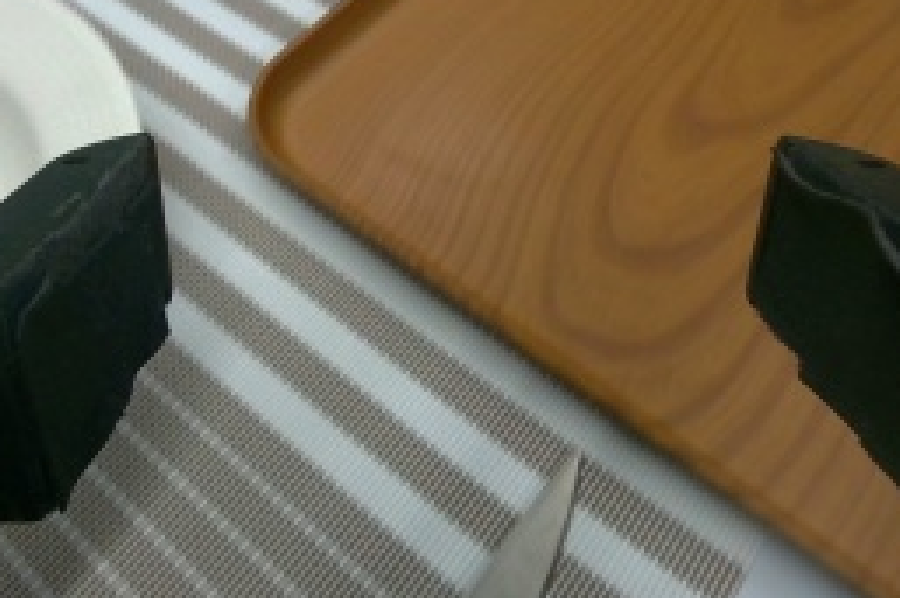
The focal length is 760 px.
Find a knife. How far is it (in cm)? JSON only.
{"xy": [506, 578], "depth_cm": 17.7}
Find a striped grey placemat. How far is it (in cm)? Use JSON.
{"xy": [341, 442], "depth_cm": 19.7}
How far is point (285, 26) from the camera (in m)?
0.282
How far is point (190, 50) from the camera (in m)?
0.276
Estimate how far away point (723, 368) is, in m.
0.203
